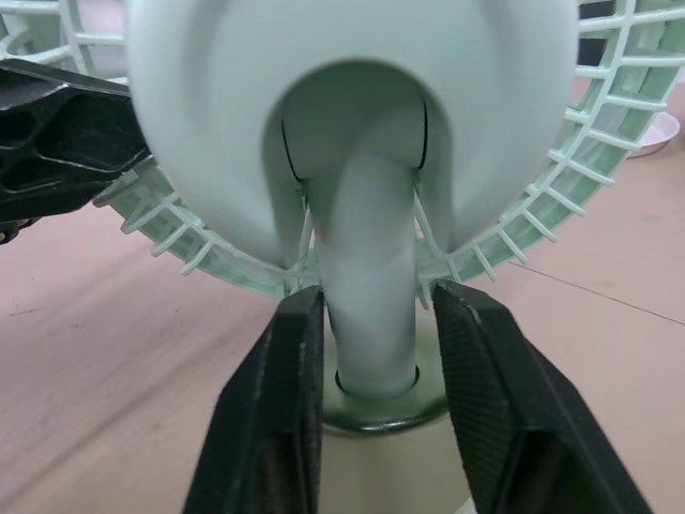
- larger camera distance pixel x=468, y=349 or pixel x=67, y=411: pixel x=67, y=411
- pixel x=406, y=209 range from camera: 3.0 inches
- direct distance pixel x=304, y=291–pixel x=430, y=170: 1.5 inches
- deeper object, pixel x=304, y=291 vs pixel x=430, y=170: pixel x=304, y=291
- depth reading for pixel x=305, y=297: 3.4 inches
